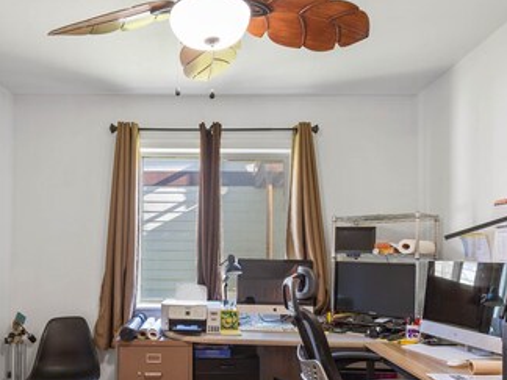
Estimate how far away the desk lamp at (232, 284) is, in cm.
328.5
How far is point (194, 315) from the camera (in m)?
2.99
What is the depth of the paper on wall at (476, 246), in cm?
269.2
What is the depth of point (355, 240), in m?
3.23
